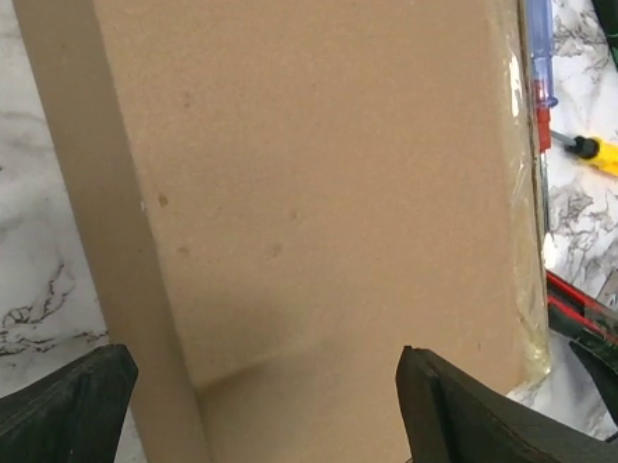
As a diptych made by cutting this image in two, which panel shows the yellow screwdriver at (604, 155), left or right?
(A) left (B) right
=> B
Say the yellow screwdriver at (604, 155) is blown rightward. Does it drift toward the edge or the middle of the image?
(A) the edge (B) the middle
=> A
